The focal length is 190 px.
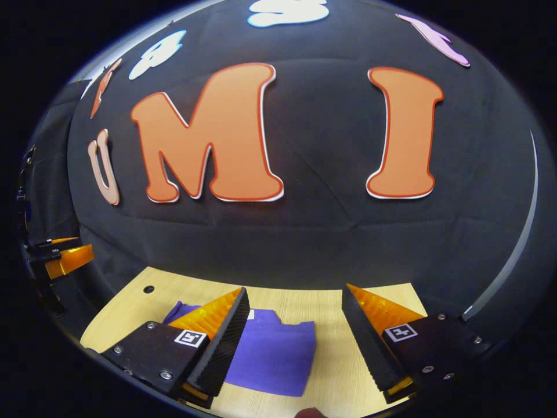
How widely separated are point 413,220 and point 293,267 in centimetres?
33.3

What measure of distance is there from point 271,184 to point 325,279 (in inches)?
14.08

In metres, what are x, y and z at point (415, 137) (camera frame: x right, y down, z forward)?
(0.245, -0.152, 0.249)

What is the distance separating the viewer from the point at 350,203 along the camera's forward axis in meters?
0.344

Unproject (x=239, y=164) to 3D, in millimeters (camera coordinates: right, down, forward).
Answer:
(-70, -91, 325)

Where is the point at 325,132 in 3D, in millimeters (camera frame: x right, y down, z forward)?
(75, -143, 279)

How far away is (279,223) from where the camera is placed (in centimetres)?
39.3

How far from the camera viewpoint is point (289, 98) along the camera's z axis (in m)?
0.254

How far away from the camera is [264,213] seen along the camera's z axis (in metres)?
0.383

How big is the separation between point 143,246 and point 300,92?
712 millimetres

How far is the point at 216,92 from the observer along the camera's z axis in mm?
255

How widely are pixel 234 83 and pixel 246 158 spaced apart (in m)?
0.160

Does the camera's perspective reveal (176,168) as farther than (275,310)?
No

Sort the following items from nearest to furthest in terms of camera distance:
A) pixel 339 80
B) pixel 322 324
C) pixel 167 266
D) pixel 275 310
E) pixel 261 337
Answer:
1. pixel 339 80
2. pixel 261 337
3. pixel 322 324
4. pixel 275 310
5. pixel 167 266

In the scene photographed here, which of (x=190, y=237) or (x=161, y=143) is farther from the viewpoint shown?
(x=190, y=237)

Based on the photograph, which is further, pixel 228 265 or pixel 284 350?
pixel 228 265

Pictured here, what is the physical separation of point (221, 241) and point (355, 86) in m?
0.478

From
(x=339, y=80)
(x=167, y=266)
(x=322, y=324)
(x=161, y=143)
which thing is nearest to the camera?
(x=339, y=80)

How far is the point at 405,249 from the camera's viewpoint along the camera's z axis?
394 mm

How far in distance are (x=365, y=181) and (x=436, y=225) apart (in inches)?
9.84

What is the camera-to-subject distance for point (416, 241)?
0.375 m

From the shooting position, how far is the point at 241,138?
0.298 m

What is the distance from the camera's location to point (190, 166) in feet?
1.108
